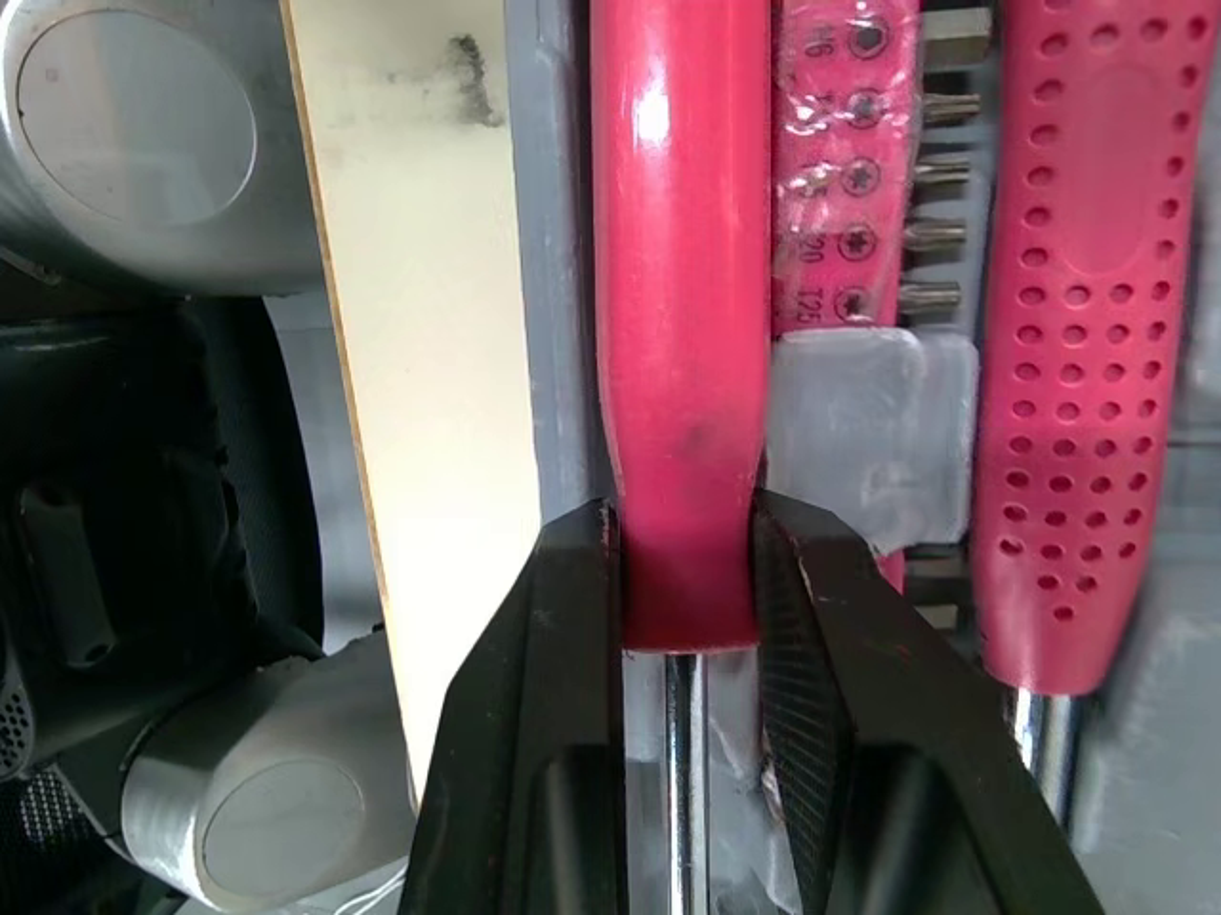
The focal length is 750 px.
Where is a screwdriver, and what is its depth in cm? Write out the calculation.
Location: (676, 284)
Edge pixels: (611, 457), (760, 457)
Size in pixels = 760 − 611 = 149 px
True size ≈ 1.7 cm
Depth = focal length × true size / size in pixels = 750 × 1.7 / 149 = 8.6 cm
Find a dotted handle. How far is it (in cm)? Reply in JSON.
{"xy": [1067, 323], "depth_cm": 9.1}
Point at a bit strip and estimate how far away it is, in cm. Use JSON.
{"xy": [870, 172], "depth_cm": 9.3}
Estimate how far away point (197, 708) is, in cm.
27.3
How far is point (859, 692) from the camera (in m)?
0.060
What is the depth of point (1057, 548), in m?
0.099
